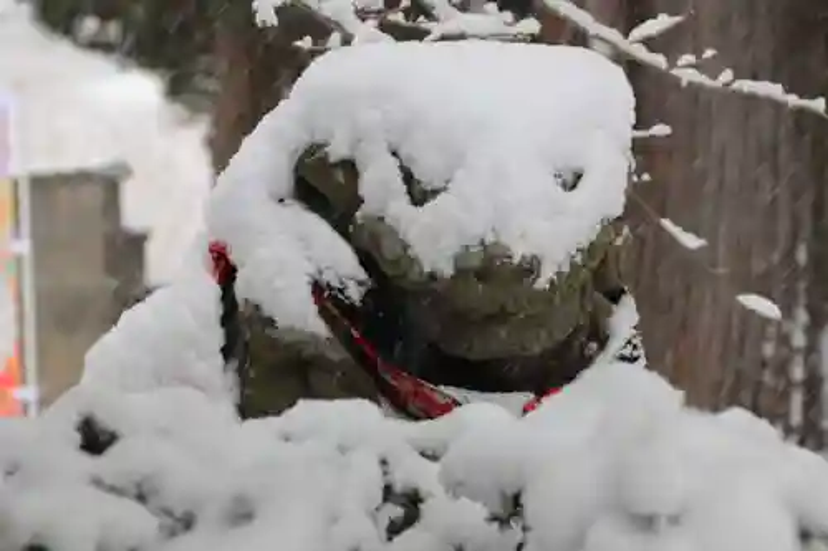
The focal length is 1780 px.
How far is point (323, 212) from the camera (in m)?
2.10
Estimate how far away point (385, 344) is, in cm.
213.7
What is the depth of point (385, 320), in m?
2.12
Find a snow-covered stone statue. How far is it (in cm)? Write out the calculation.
Location: (429, 224)
Endpoints: (227, 323), (631, 121)
Span in pixels = √((631 - 227)² + (323 - 121)²) = 452 px
Real span ≈ 52.0 cm
Distance from the camera = focal length · real span / span in pixels = 1780 · 52.0 / 452 = 204.8 cm
